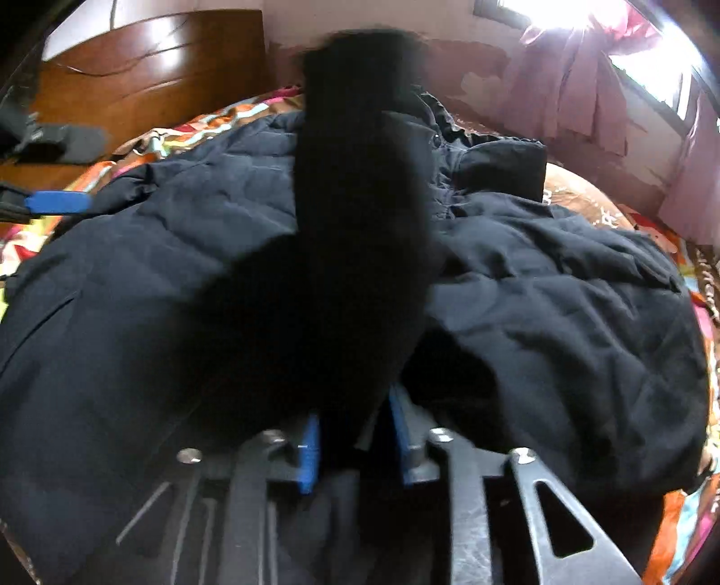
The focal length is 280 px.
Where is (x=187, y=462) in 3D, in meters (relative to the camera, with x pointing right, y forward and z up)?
(-0.049, 0.061, -0.043)

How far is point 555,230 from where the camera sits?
0.17 metres

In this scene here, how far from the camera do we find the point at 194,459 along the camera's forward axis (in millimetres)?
62

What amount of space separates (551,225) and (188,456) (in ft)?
0.88

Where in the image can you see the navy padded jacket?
(563, 288)

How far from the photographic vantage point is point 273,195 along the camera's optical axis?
8.03 inches

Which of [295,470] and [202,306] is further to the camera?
[202,306]

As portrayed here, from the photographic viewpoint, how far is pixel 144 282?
0.14 meters

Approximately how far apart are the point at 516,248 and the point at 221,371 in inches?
7.57

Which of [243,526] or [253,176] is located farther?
[253,176]

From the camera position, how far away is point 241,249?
0.560 feet

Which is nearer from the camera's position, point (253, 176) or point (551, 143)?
point (253, 176)

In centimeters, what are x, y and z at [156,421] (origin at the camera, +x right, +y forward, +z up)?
(-8.9, 9.3, -4.9)

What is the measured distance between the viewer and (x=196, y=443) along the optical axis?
94 millimetres

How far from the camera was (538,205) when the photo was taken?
0.21m

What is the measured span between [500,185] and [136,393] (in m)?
0.34

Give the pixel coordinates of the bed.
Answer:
[630,216]

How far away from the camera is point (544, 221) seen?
7.42 inches

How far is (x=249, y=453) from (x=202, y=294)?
111mm
